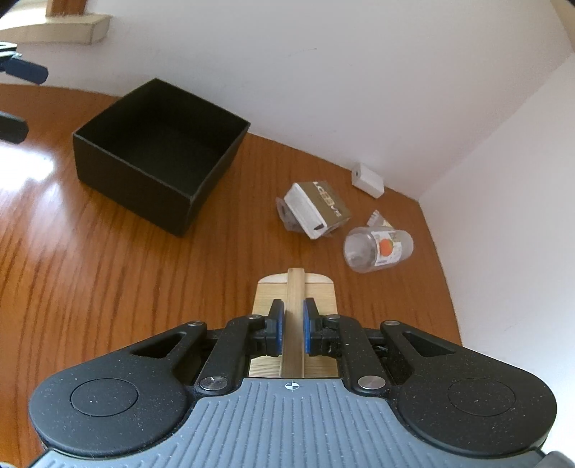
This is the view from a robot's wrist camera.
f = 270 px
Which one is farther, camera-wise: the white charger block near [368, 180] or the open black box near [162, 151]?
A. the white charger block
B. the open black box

A

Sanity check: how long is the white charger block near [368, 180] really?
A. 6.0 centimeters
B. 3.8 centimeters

A

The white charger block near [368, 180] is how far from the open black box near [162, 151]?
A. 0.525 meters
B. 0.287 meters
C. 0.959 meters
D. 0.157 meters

B

